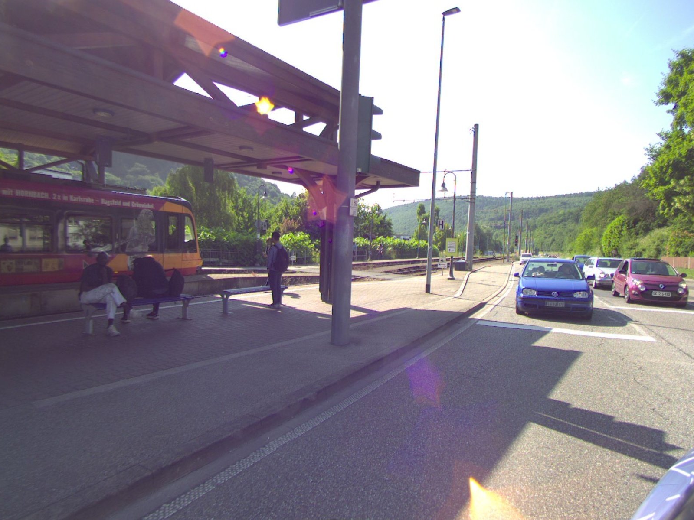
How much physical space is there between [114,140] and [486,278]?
20432 millimetres

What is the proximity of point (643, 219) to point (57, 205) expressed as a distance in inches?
3008

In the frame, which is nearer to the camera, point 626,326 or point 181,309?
point 181,309

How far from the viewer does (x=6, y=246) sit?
473 inches

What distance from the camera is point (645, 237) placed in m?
64.5

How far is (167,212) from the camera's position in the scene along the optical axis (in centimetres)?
1615

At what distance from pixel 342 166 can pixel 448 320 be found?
13.4 ft

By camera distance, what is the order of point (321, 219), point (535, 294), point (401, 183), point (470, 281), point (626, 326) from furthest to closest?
point (321, 219) → point (470, 281) → point (401, 183) → point (535, 294) → point (626, 326)

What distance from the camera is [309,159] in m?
8.69

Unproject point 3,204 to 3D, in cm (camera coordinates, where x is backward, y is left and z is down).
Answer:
(-1173, 951, -148)

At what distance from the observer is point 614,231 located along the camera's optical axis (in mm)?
70742

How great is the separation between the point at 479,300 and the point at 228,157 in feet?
25.9

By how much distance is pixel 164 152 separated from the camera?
708 centimetres

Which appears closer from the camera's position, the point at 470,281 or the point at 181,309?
the point at 181,309

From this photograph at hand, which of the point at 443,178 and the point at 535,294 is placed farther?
the point at 443,178

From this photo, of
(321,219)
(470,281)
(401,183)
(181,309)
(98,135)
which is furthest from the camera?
(321,219)

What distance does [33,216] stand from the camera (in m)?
14.5

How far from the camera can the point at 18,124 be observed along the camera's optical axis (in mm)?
6612

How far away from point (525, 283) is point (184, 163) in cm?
821

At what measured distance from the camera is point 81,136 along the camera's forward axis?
736 cm

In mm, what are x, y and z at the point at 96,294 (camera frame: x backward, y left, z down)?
(-6582, 3872, 506)

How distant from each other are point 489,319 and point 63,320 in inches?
329

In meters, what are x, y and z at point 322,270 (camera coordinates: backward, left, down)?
(-26.91, 1.51, 0.62)
